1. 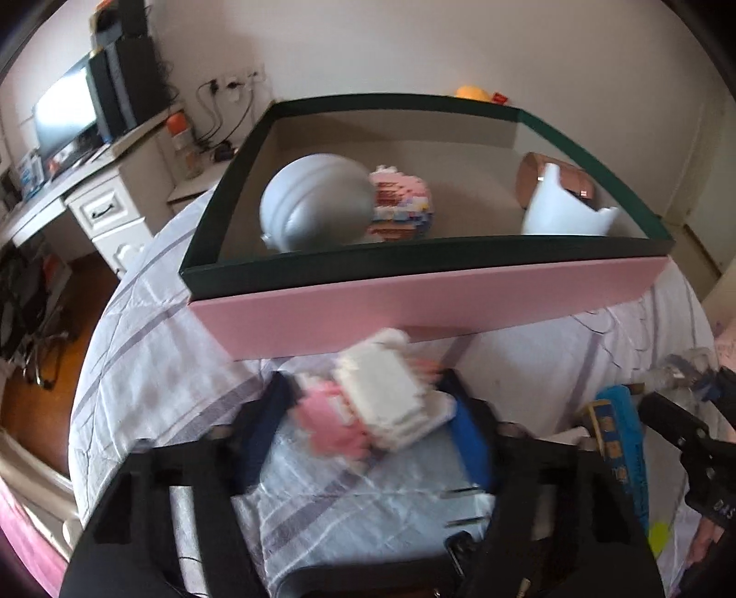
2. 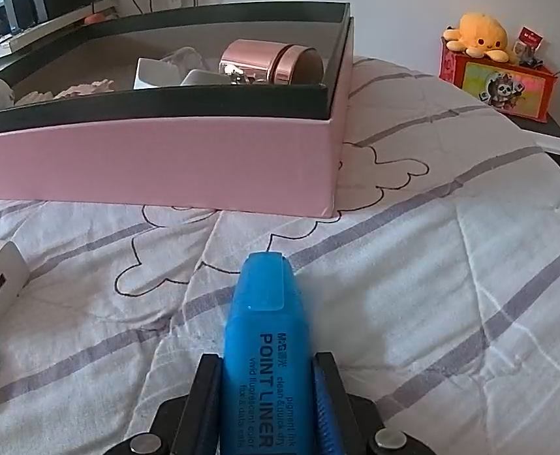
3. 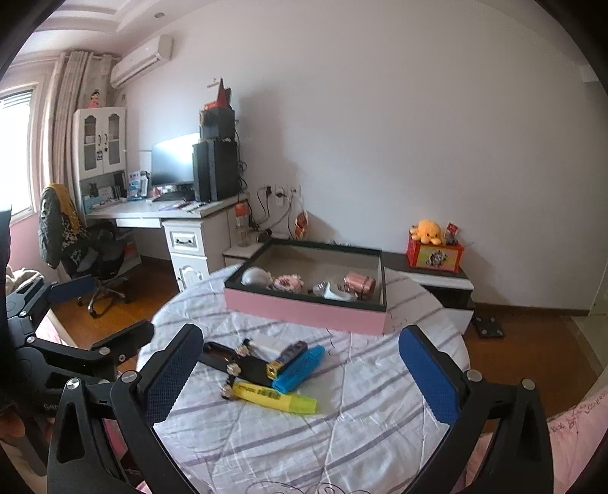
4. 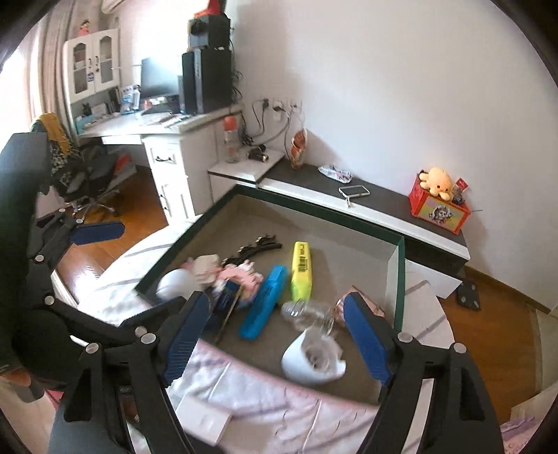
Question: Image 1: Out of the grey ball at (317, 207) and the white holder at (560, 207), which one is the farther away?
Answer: It would be the white holder.

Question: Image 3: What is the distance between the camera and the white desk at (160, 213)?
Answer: I'd say 116.0 cm.

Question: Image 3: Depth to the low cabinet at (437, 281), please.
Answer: 109.3 cm, roughly.

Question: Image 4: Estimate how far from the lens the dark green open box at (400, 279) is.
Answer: The camera is 22.9 cm from the dark green open box at (400, 279).

